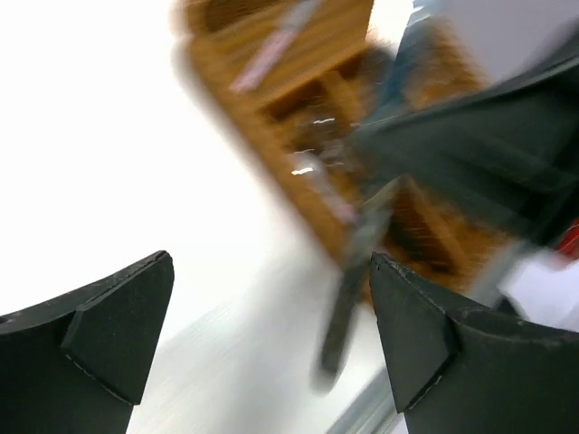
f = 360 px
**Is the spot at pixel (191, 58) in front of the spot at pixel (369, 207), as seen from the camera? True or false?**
False

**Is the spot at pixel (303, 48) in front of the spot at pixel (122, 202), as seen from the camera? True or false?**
False

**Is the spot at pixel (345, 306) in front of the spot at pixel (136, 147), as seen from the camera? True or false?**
True

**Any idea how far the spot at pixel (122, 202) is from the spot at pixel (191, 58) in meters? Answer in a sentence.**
distance from the spot at pixel (122, 202) to the spot at pixel (191, 58) is roughly 0.156 meters

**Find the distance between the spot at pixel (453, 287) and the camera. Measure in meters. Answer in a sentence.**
Seen from the camera, the spot at pixel (453, 287) lies at a depth of 0.376 meters.

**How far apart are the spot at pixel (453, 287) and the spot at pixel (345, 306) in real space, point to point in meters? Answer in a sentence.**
The actual distance between the spot at pixel (453, 287) and the spot at pixel (345, 306) is close to 0.262 meters.

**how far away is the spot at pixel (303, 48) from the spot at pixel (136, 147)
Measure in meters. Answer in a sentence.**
The spot at pixel (136, 147) and the spot at pixel (303, 48) sit about 0.224 meters from each other.

